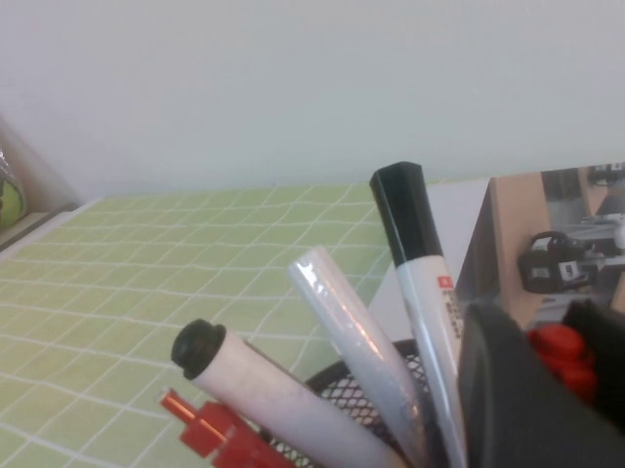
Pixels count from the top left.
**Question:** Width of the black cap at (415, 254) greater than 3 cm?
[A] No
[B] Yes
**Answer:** [A]

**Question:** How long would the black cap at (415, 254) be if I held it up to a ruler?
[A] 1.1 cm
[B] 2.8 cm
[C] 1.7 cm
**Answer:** [B]

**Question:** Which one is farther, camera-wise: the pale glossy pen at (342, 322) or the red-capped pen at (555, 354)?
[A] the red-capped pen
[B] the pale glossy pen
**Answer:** [B]

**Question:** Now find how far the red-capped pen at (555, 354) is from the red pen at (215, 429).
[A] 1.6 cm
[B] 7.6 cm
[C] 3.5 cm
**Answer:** [B]

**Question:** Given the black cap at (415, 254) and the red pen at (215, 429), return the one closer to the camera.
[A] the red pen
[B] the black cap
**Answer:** [A]

